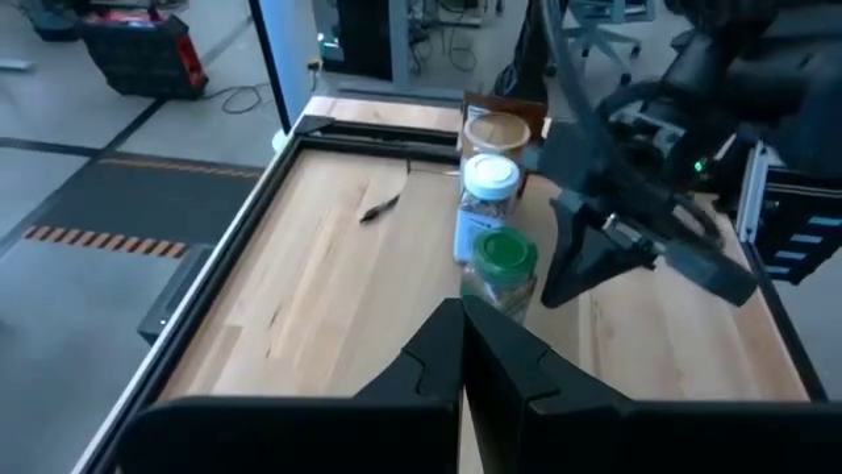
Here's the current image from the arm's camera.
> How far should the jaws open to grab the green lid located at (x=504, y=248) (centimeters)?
Close to 4.3 centimeters.
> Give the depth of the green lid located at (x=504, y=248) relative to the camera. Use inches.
Looks like 11.7 inches.
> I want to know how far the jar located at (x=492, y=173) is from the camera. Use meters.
About 0.343 meters.
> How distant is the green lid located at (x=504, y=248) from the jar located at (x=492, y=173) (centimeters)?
They're about 7.6 centimeters apart.
